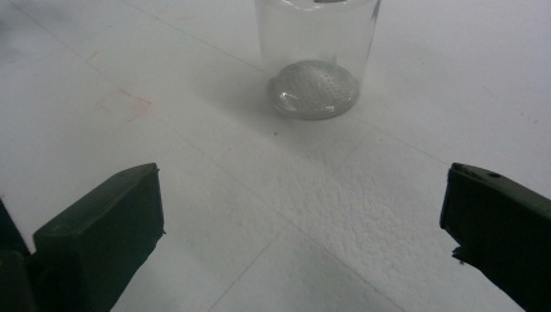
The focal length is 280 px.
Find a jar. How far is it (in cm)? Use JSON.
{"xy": [315, 31], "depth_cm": 15.8}
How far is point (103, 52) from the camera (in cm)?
28.3
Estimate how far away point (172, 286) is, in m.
0.143
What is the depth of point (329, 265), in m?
0.143
